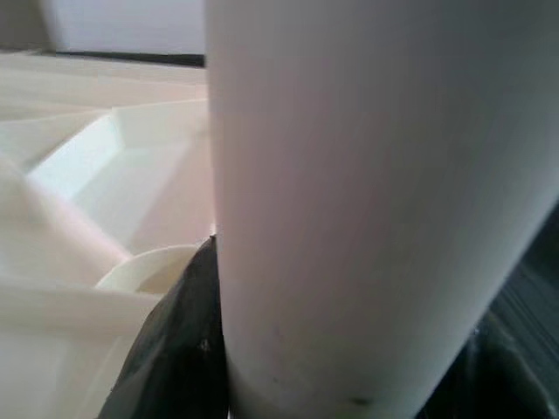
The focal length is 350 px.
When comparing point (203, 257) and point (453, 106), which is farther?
point (203, 257)

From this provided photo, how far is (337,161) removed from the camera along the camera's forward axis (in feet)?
0.144

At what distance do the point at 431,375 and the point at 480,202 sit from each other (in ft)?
0.100

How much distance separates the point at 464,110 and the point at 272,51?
23mm

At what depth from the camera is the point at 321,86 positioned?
4.1 cm

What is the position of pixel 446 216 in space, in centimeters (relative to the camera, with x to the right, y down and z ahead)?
(2.1, 0.1, 4.5)

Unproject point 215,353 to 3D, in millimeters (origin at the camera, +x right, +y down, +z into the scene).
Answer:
(-11, 25, 59)

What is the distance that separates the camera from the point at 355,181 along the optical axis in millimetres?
44

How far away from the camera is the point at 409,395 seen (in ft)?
0.185

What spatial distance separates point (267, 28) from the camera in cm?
4.2

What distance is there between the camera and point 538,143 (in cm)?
4.1

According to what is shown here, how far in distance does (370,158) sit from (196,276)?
0.136 ft

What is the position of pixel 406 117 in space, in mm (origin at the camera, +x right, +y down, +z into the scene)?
(14, -10, 40)

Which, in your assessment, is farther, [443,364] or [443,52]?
[443,364]

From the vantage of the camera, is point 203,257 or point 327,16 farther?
point 203,257

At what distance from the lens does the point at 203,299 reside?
0.205ft

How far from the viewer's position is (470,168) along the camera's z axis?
4.2 cm

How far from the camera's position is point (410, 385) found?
5.5 cm

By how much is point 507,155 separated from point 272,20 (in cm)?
3.2
